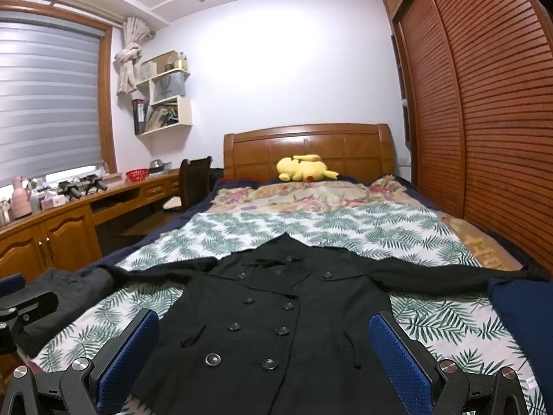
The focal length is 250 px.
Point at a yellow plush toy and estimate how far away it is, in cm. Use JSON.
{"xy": [307, 167], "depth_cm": 183.7}
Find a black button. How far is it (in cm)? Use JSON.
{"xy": [270, 363], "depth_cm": 34.8}
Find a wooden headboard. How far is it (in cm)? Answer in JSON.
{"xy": [359, 151], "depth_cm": 188.3}
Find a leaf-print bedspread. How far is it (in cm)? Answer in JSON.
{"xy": [463, 329], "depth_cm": 33.2}
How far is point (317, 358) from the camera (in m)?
0.349
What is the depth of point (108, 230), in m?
1.461
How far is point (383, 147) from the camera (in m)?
1.842
